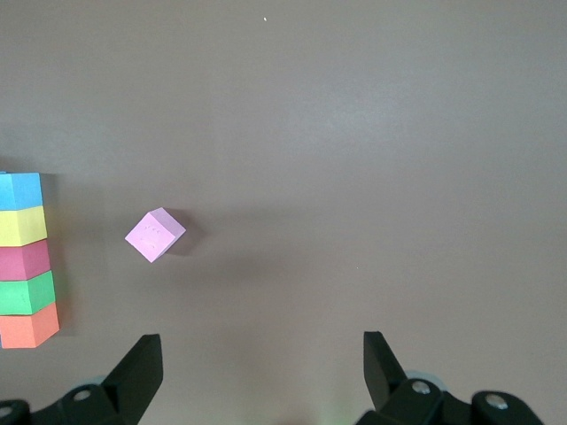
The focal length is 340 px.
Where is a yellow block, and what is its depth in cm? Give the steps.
Location: (22, 226)
Opposite edges: (20, 210), (24, 244)
Apparent size = √((24 − 20)² + (244 − 210)²) = 34 px
Real size ≈ 5.8 cm
Distance = focal length × real size / apparent size = 340 × 5.8 / 34 = 58.0 cm
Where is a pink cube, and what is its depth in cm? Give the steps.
Location: (158, 230)
Opposite edges: (139, 251), (171, 217)
Apparent size = √((171 − 139)² + (251 − 217)²) = 47 px
Real size ≈ 7.7 cm
Distance = focal length × real size / apparent size = 340 × 7.7 / 47 = 55.7 cm
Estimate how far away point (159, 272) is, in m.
0.632
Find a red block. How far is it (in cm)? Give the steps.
Location: (22, 263)
Opposite edges: (20, 246), (27, 279)
Apparent size = √((27 − 20)² + (279 − 246)²) = 34 px
Real size ≈ 5.8 cm
Distance = focal length × real size / apparent size = 340 × 5.8 / 34 = 58.0 cm
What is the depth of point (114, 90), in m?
0.582
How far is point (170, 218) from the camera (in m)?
0.604
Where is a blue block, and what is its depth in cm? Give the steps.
Location: (20, 188)
Opposite edges: (21, 173), (21, 209)
Apparent size = 209 − 173 = 36 px
Real size ≈ 6.0 cm
Distance = focal length × real size / apparent size = 340 × 6.0 / 36 = 56.7 cm
